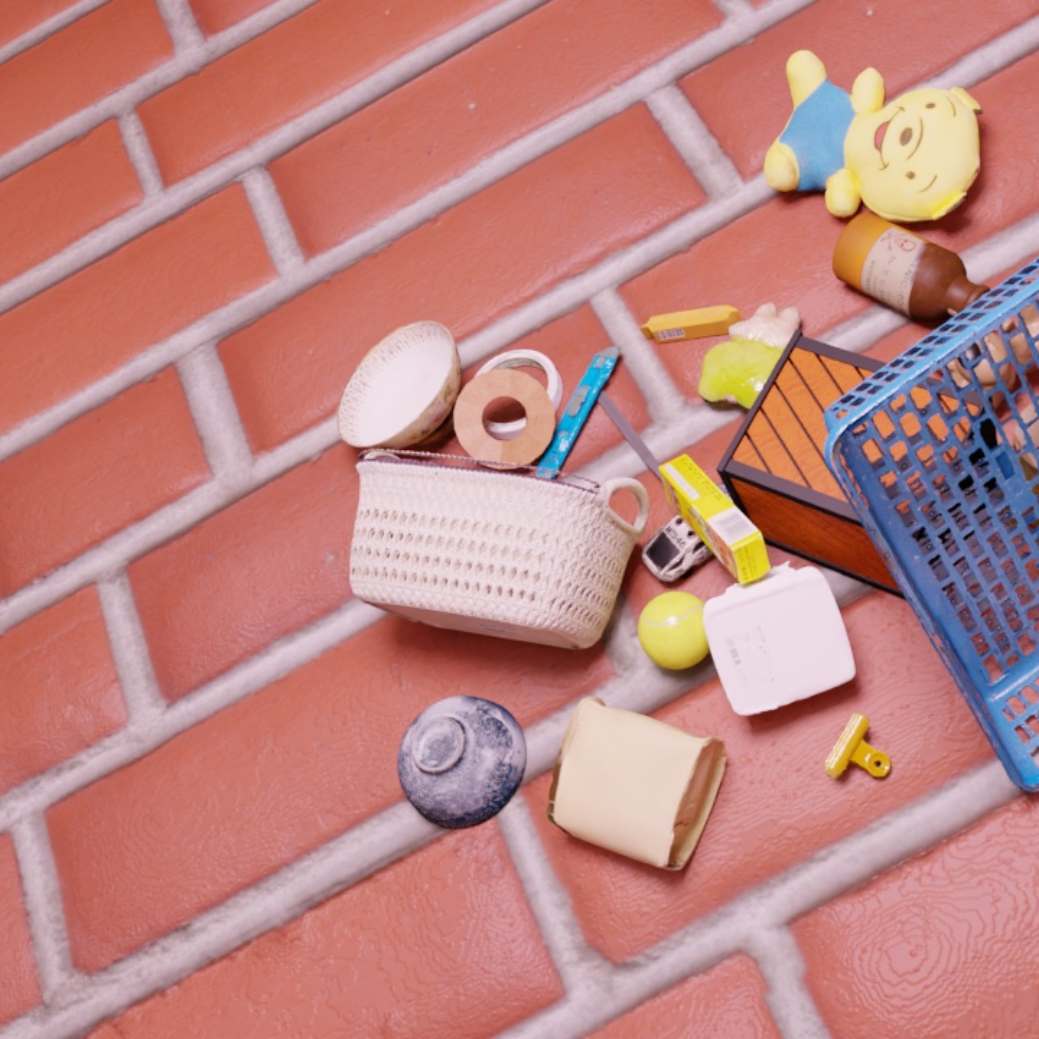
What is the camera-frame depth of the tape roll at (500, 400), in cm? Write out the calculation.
Opposite edges: (452, 419), (556, 419)
Physical size across the view ≈ 9.7 cm
Size in the image = 556 - 452 = 104 px
Focal length ≈ 1320 px
Depth = focal length · physical size / size in the image = 1320 · 9.7 / 104 = 123.1 cm
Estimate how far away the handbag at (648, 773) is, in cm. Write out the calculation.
Opposite edges: (556, 759), (710, 810)
Physical size across the view ≈ 13.0 cm
Size in the image = √((710 - 556)² + (810 - 759)²) = 162 px
Depth = focal length · physical size / size in the image = 1320 · 13.0 / 162 = 105.9 cm
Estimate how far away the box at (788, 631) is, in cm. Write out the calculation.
Opposite edges: (713, 662), (841, 615)
Physical size across the view ≈ 11.2 cm
Size in the image = √((841 - 713)² + (662 - 615)²) = 136 px
Depth = focal length · physical size / size in the image = 1320 · 11.2 / 136 = 108.7 cm
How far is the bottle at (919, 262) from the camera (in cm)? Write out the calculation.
Opposite edges: (841, 232), (976, 299)
Physical size across the view ≈ 13.7 cm
Size in the image = √((976 - 841)² + (299 - 232)²) = 151 px
Depth = focal length · physical size / size in the image = 1320 · 13.7 / 151 = 119.8 cm
